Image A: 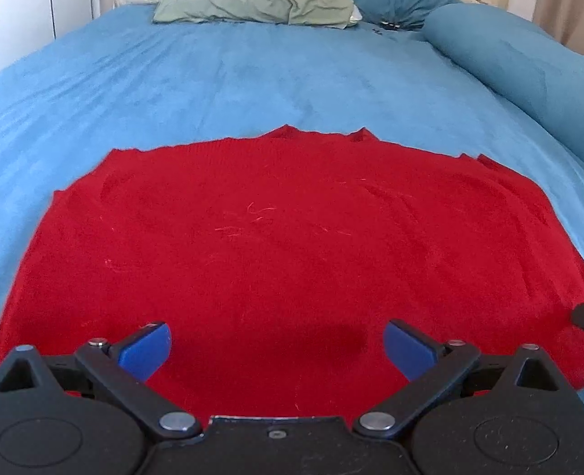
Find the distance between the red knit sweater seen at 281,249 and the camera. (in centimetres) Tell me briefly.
I'd say 19.6 centimetres.
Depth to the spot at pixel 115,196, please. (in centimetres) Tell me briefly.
About 21.9 centimetres from the camera.
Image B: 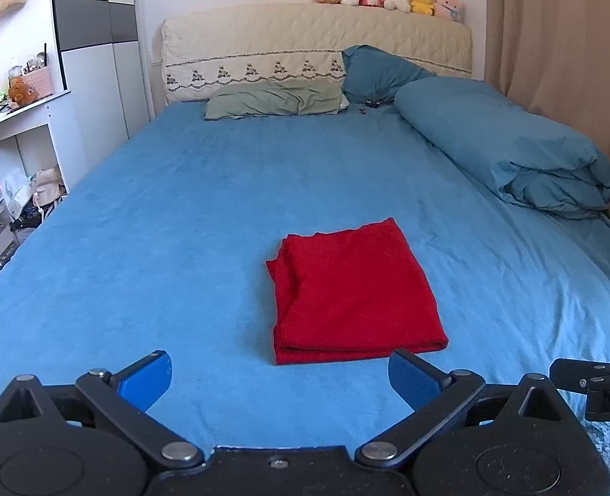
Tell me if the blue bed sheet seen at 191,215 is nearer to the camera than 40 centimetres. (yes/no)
no
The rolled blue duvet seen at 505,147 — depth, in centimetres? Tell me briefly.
The depth is 73.2 centimetres.
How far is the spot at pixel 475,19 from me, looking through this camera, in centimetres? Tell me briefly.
Around 145.1 centimetres.
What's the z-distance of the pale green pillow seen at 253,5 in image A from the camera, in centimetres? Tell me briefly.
About 82.3 centimetres from the camera.
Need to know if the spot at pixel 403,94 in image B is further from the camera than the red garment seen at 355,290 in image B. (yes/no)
yes
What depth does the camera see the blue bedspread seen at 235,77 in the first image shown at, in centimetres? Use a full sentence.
The camera is 44.3 centimetres from the blue bedspread seen at 235,77 in the first image shown.
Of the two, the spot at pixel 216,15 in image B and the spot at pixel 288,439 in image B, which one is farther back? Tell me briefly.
the spot at pixel 216,15 in image B
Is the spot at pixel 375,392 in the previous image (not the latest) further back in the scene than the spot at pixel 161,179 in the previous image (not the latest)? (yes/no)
no
